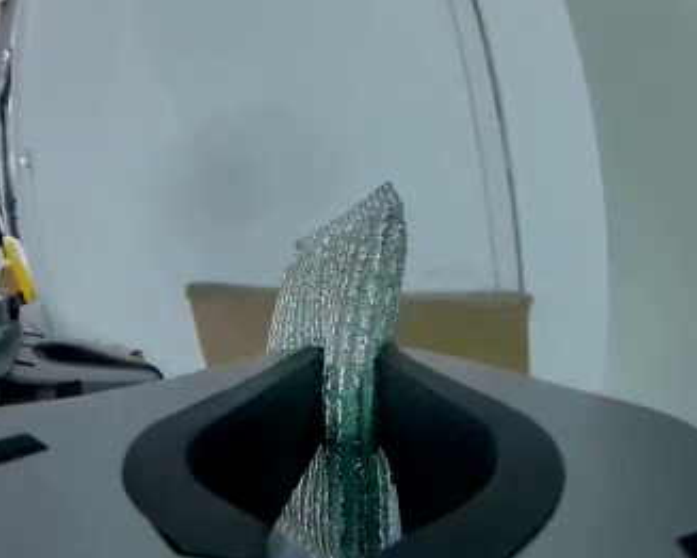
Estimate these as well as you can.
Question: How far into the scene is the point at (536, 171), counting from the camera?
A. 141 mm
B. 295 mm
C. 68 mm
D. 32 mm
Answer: B. 295 mm

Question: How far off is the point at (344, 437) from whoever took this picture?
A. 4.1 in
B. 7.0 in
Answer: A. 4.1 in

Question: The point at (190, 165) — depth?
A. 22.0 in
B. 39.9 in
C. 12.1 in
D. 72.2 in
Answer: A. 22.0 in

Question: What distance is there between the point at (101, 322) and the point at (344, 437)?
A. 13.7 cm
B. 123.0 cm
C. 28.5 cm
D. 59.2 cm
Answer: B. 123.0 cm

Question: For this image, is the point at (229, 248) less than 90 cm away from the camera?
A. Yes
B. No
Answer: A. Yes

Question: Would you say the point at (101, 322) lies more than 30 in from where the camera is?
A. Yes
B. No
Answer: A. Yes

